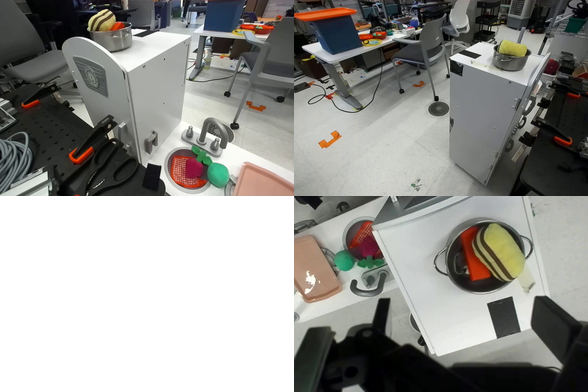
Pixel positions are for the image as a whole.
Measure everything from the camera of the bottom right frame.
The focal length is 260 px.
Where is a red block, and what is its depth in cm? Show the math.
Location: (473, 263)
Edges: (467, 228), (481, 279)
Size in pixels = √((481 - 467)² + (279 - 228)²) = 53 px
Physical size ≈ 8.5 cm
Distance from the camera = focal length · physical size / size in pixels = 260 · 8.5 / 53 = 41.7 cm
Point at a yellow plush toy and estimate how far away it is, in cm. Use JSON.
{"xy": [504, 251], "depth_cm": 37.5}
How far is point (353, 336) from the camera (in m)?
0.113
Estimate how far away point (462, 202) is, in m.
0.430
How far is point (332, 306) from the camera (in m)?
0.975
